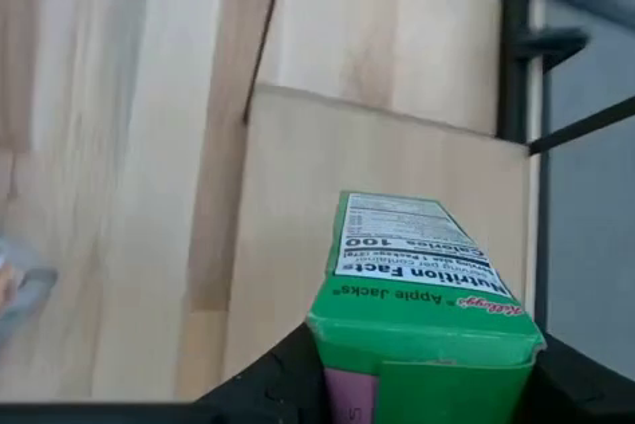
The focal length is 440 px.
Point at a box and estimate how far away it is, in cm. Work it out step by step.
Position in the image: (421, 309)
Endpoints: (315, 337), (543, 337)
Span in pixels = 543 - 315 = 228 px
Actual span ≈ 3.7 cm
Depth = focal length * actual span / span in pixels = 440 * 3.7 / 228 = 7.1 cm
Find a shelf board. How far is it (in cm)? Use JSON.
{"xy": [374, 160], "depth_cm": 27.5}
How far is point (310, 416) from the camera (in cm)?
6.6
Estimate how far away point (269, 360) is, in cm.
7.1
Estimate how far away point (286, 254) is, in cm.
25.4
